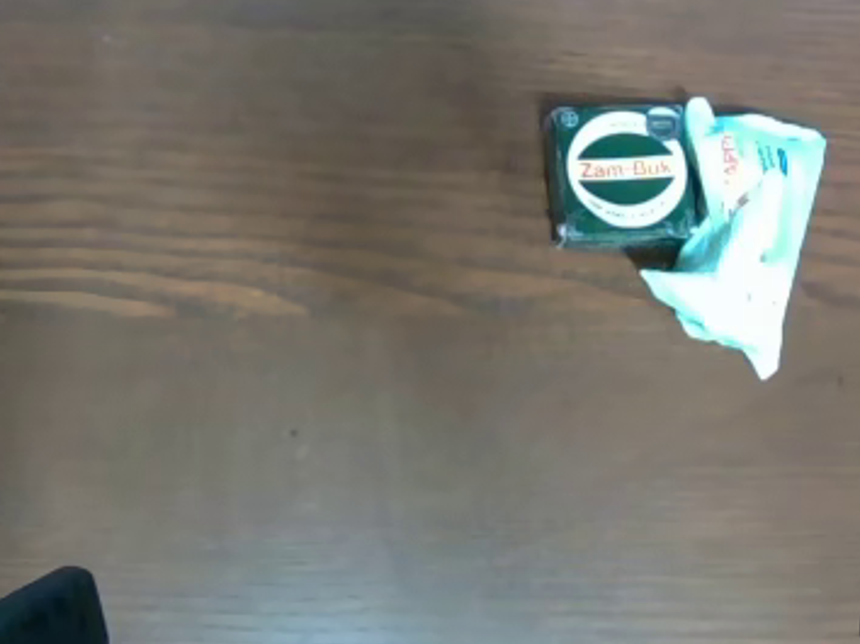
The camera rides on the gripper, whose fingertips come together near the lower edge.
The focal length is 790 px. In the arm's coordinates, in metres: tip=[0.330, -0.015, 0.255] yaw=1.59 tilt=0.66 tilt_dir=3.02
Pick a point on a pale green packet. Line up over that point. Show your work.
Pale green packet: at (727, 287)
Going straight down, the gripper lands at: (409, 524)
Offset right in the image ≈ 0.135 m
Offset up in the image ≈ 0.104 m
Image right, in the arm's axes = (cos(yaw), sin(yaw)) = (cos(1.59), sin(1.59)) = (-0.019, 1.000)
Image up, in the arm's axes = (-sin(yaw), cos(yaw)) = (-1.000, -0.019)
Move = offset right * image right + offset up * image up = 0.135 * (-0.019, 1.000) + 0.104 * (-1.000, -0.019) = (-0.107, 0.133) m
New position = tip + move = (0.330, -0.015) + (-0.107, 0.133) = (0.223, 0.118) m
Length of the move = sqrt((-0.107)^2 + 0.133^2) = 0.171 m
Lined up to begin with (within 0.02 m)? 0.171 >= 0.02, so no
